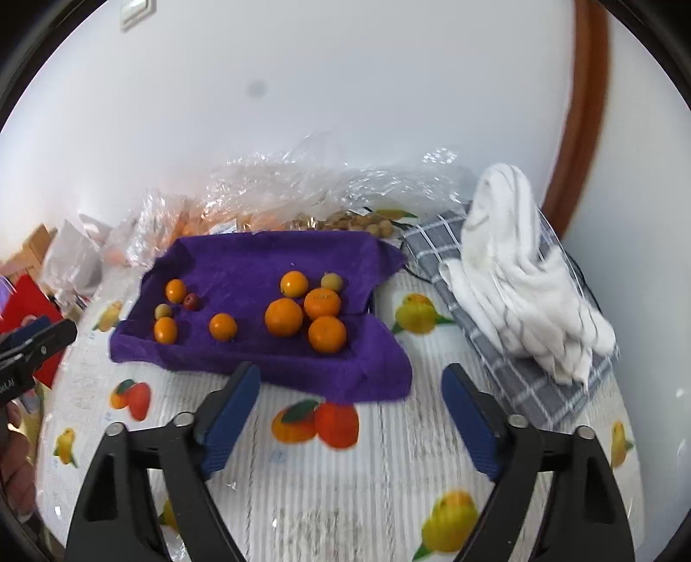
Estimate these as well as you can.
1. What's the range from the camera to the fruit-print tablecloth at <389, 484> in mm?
190
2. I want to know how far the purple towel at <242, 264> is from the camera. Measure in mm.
378
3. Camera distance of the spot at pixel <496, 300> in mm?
256
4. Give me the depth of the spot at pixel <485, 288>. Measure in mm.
268
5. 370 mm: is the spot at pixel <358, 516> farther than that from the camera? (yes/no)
no
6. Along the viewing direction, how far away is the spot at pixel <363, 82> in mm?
316
